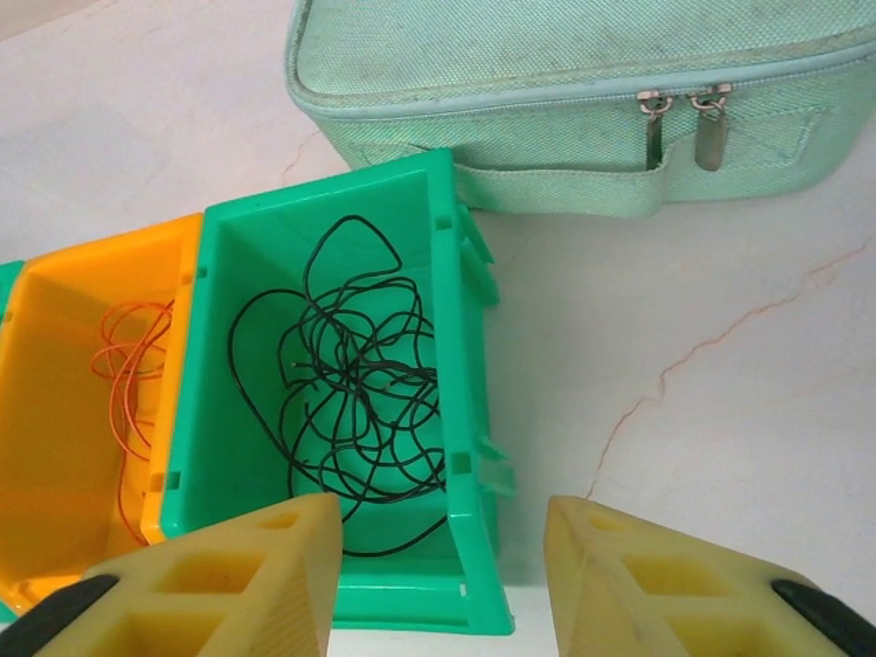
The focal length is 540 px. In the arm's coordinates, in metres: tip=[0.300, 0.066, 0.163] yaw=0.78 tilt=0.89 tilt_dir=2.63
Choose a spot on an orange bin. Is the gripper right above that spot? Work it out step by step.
Orange bin: pixel (55, 453)
Spot straight below the gripper: (554, 532)
Error right in the picture ~ -0.260 m
Error up in the picture ~ 0.040 m
Picture right, in the arm's axes = (cos(yaw), sin(yaw)) = (cos(0.78), sin(0.78)) = (0.711, 0.703)
Picture up, in the arm's axes = (-sin(yaw), cos(yaw)) = (-0.703, 0.711)
Move = error right * picture right + error up * picture up = -0.260 * (0.711, 0.703) + 0.040 * (-0.703, 0.711) = (-0.213, -0.154) m
Target = tip + move = (0.300, 0.066) + (-0.213, -0.154) = (0.087, -0.088) m
Distance to move = sqrt((-0.213)**2 + (-0.154)**2) = 0.263 m
Lined up (within 0.02 m)? 0.263 >= 0.02, so no
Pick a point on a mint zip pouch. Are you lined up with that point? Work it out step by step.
Mint zip pouch: pixel (575, 96)
Spot straight below the gripper: (554, 532)
Error right in the picture ~ 0.030 m
Error up in the picture ~ 0.148 m
Picture right, in the arm's axes = (cos(yaw), sin(yaw)) = (cos(0.78), sin(0.78)) = (0.711, 0.703)
Picture up, in the arm's axes = (-sin(yaw), cos(yaw)) = (-0.703, 0.711)
Move = error right * picture right + error up * picture up = 0.030 * (0.711, 0.703) + 0.148 * (-0.703, 0.711) = (-0.083, 0.126) m
Target = tip + move = (0.300, 0.066) + (-0.083, 0.126) = (0.217, 0.192) m
Distance to move = sqrt((-0.083)**2 + 0.126**2) = 0.151 m
Lined up (within 0.02 m)? 0.151 >= 0.02, so no
